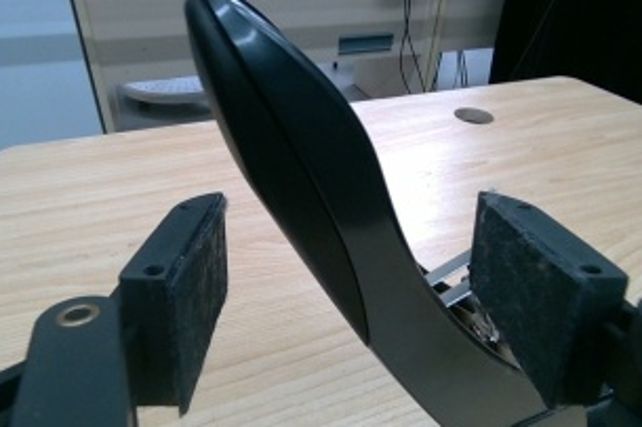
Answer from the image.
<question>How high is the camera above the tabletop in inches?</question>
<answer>9.3</answer>
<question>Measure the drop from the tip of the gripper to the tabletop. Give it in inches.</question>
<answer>6.6</answer>
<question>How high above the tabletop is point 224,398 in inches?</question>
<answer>0.0</answer>
